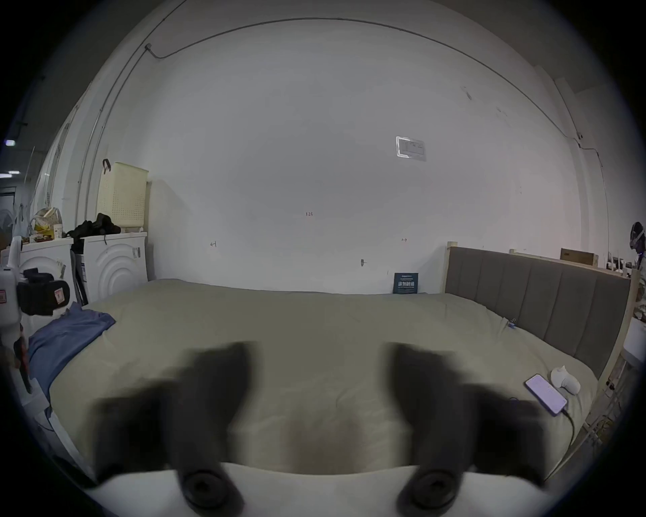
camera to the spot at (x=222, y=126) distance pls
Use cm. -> ~103.7 cm
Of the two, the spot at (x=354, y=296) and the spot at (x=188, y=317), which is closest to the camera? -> the spot at (x=188, y=317)
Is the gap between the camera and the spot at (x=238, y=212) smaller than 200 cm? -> yes
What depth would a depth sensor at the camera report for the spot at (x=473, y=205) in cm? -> ~110.4 cm
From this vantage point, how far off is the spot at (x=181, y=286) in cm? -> ~98.7 cm
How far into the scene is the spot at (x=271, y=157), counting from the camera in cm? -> ~107.3 cm
